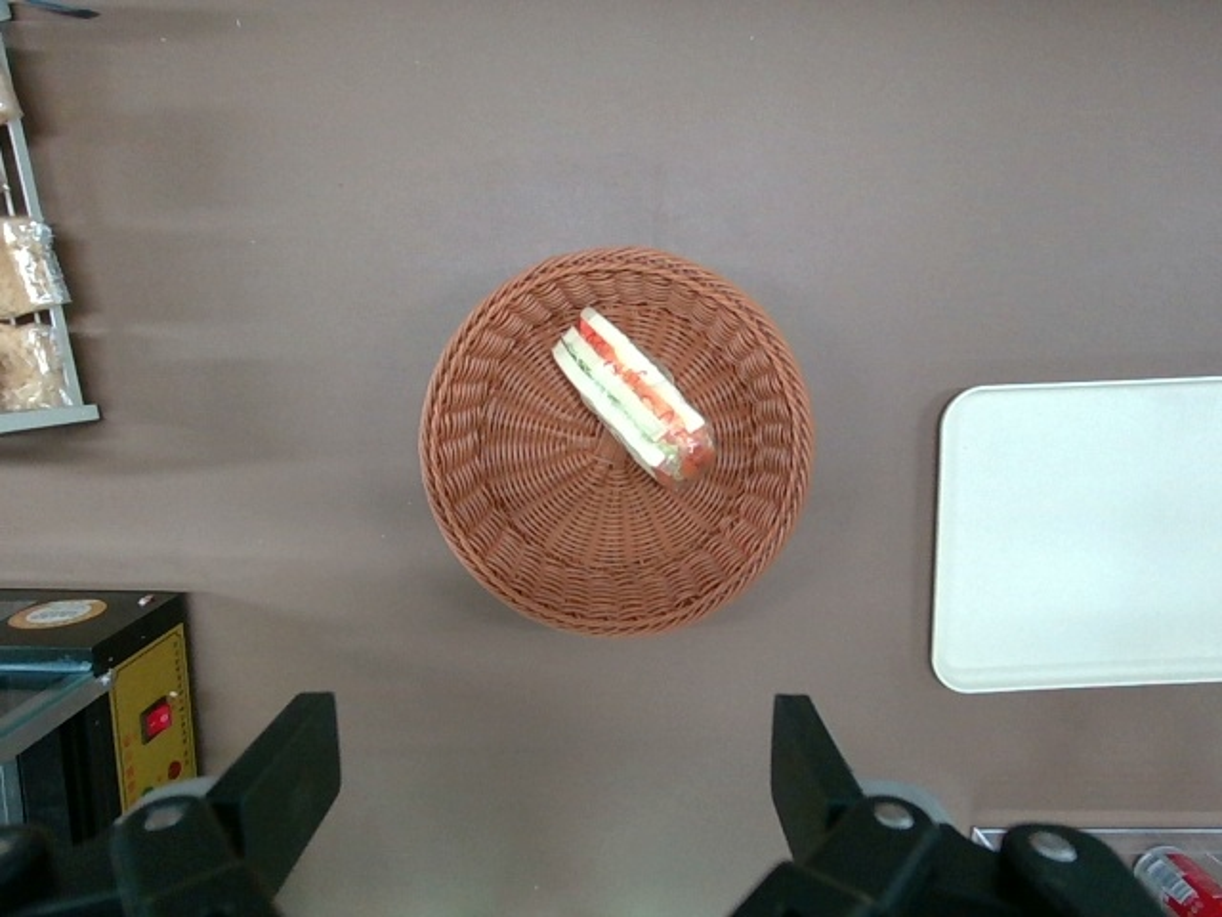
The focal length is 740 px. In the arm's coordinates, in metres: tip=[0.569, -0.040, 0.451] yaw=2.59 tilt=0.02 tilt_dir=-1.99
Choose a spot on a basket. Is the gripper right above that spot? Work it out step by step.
Basket: at (516, 516)
Spot straight below the gripper: (599, 456)
Error right in the picture ≈ -0.068 m
Error up in the picture ≈ -0.049 m
Picture right, in the arm's axes = (cos(yaw), sin(yaw)) = (cos(2.59), sin(2.59)) = (-0.852, 0.524)
Picture up, in the arm's axes = (-sin(yaw), cos(yaw)) = (-0.524, -0.852)
Move = error right × picture right + error up × picture up = -0.068 × (-0.852, 0.524) + (-0.049) × (-0.524, -0.852) = (0.084, 0.006) m
Target = tip + move = (0.569, -0.040) + (0.084, 0.006) = (0.653, -0.034) m
Distance to move = √(0.084² + 0.006²) = 0.084 m
Lined up (within 0.02 m)? 0.084 ≥ 0.02, so no
